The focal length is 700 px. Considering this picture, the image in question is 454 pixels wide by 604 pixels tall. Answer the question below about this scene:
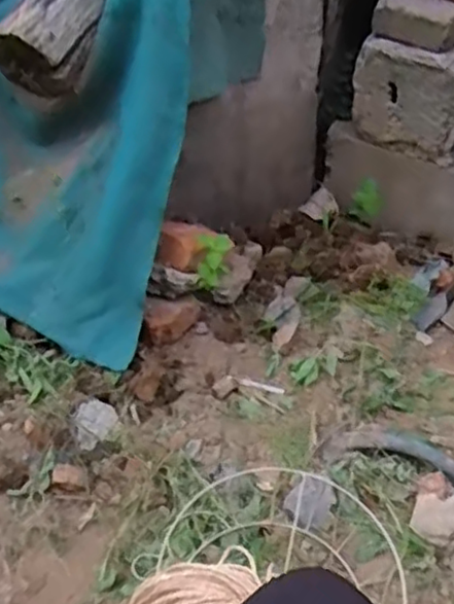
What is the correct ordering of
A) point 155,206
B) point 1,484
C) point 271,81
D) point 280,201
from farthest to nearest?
point 280,201, point 271,81, point 155,206, point 1,484

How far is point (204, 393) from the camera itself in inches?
47.81

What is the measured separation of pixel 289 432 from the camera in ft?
3.626

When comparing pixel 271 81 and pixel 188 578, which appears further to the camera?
pixel 271 81

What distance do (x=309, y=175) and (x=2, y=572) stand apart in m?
1.030

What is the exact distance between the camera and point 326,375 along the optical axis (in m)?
1.214

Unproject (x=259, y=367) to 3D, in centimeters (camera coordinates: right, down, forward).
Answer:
(5.9, 11.8, 124.6)

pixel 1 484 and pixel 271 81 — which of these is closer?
pixel 1 484

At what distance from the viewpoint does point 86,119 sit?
1.261m

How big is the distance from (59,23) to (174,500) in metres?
0.770

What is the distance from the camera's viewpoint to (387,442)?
102.6 centimetres

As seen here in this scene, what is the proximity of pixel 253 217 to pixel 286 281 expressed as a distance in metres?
0.176

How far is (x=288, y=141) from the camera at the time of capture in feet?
4.857

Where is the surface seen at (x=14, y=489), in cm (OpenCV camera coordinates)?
(-30.7, 27.3, 102.0)

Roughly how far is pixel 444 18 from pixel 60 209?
753mm

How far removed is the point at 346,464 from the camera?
102.5 cm

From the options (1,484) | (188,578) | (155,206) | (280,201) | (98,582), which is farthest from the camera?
(280,201)

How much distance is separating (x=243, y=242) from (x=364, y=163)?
1.058 feet

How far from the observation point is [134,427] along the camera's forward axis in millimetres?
1113

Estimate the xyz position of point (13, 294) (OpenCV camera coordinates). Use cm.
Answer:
(-36.4, -1.0, 122.8)

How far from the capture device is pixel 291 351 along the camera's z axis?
1.261 m

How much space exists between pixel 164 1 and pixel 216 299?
0.517 m

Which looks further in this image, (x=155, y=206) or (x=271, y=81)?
(x=271, y=81)
